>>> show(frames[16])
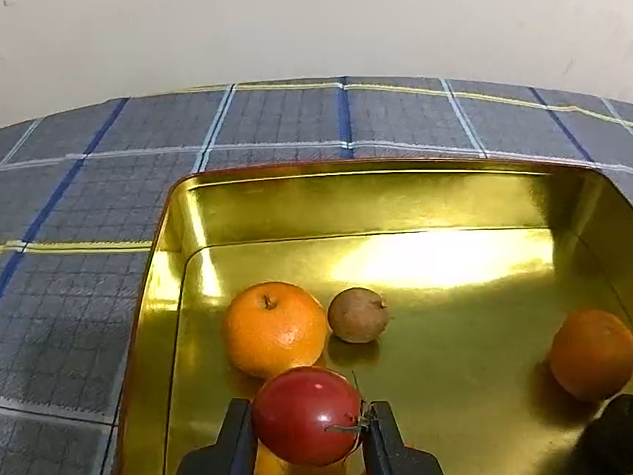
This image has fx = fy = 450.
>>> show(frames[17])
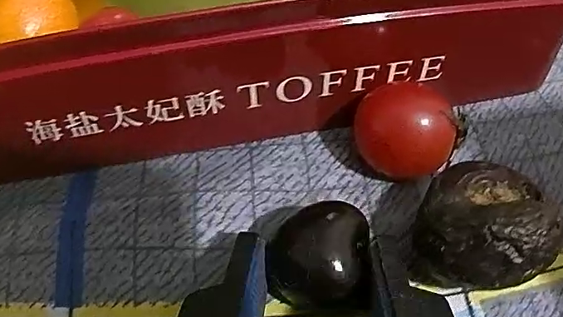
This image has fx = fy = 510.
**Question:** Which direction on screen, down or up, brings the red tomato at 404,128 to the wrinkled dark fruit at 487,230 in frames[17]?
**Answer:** down

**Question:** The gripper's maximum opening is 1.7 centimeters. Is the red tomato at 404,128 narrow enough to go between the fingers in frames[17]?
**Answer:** no

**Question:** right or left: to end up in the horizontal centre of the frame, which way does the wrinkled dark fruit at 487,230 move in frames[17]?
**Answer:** left

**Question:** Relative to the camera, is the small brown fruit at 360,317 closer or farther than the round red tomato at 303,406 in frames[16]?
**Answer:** farther

